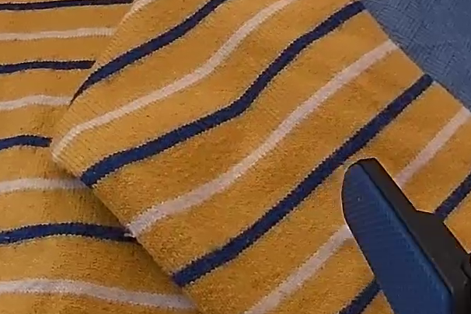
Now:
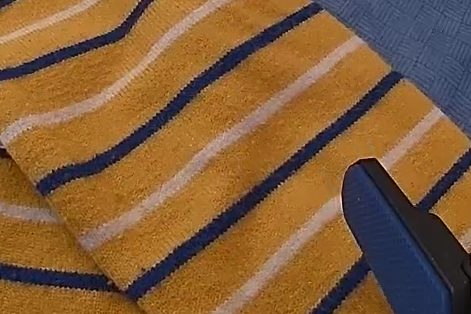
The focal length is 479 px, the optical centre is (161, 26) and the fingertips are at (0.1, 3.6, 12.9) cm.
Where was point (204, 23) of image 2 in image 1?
[333, 101]
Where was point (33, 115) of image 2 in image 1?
[166, 201]
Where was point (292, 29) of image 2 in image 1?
[411, 104]
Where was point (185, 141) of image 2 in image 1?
[319, 223]
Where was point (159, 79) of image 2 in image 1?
[289, 159]
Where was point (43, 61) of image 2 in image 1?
[167, 139]
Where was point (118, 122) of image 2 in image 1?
[248, 203]
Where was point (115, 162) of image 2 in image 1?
[249, 245]
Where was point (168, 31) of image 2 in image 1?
[296, 108]
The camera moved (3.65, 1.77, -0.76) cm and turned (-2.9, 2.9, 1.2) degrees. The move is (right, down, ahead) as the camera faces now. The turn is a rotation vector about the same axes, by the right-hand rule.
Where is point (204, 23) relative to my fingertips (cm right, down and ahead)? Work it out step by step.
Match in image 1: (333, 101)
Lens distortion: too large to triangulate
Depth ~ 16.9 cm
Right of the camera = (x - centre x) * depth / focal length = (204 - 161) * 16.9 / 479 = 1.5 cm
Down from the camera = (y - centre y) * depth / focal length = (23 - 26) * 16.9 / 479 = -0.1 cm
From the fingertips = (right, down, depth) - fingertips = (1.5, -0.1, 16.9) - (0.1, 3.6, 12.9) = (1.4, -3.7, 4.0) cm
Would the fingertips close on that exact spot? no
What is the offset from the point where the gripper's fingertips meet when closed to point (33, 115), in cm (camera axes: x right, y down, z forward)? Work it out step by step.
Match in image 1: (166, 201)
Lens distortion: small
With the camera's turn undone = (166, 201) rotated by (2.9, -2.9, -1.2) degrees = (145, 174)
Shift in x = 145 - 33 = 112 px
Pixels from centre = 145 - 161 = -16 px
Depth = (focal length * move right - pixels from centre * move ahead) / shift = (479 * 3.65 - (-16) * (-0.76)) / 112 = (1748.35 - 12.16) / 112 = 1736.19 / 112 = 15.5 cm
Right of the camera ~ -4.3 cm
Down from the camera ~ 3.0 cm
From the fingertips = (right, down, depth) - fingertips = (-4.3, 3.0, 15.5) - (0.1, 3.6, 12.9) = (-4.4, -0.6, 2.6) cm
Would the fingertips close on that exact spot? no
